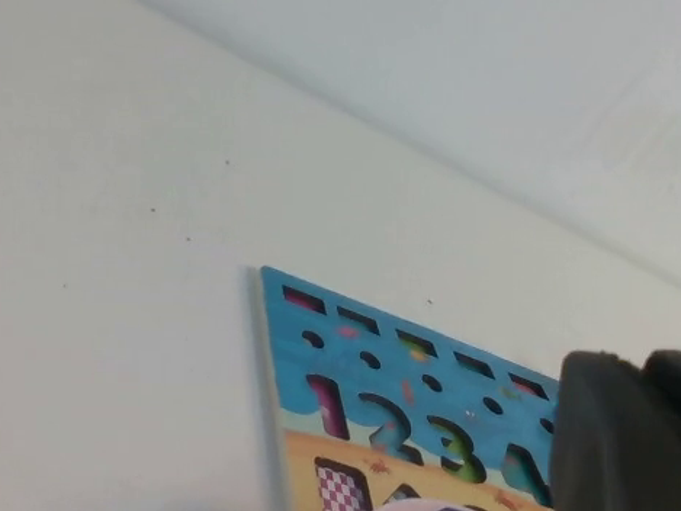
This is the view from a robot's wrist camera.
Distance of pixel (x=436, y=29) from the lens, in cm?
The depth is 73.7 cm.
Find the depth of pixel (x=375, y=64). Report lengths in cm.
It's 75.3 cm away.
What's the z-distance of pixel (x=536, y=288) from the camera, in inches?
Roughly 26.0 in.
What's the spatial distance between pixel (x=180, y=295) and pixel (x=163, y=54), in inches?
I'd say 12.2 in.
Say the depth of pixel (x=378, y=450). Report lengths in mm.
It's 375 mm away.
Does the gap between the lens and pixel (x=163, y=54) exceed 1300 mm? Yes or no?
no
